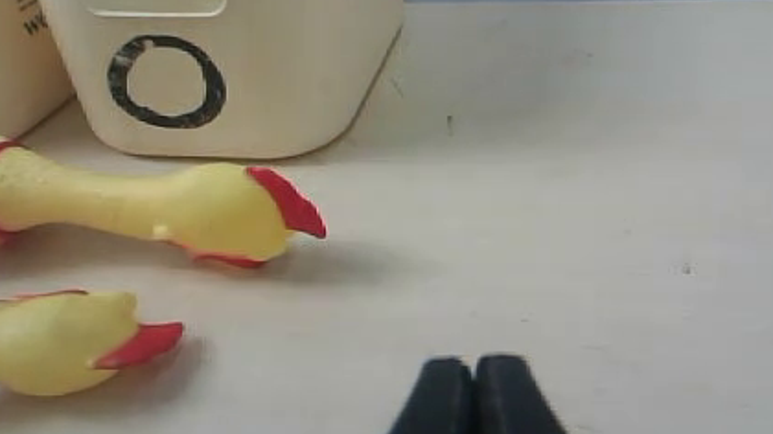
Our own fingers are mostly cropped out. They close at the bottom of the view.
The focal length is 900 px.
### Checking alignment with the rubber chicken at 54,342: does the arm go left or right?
left

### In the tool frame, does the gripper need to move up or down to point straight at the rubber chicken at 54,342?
down

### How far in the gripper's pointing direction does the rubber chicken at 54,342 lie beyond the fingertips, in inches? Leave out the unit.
7.9

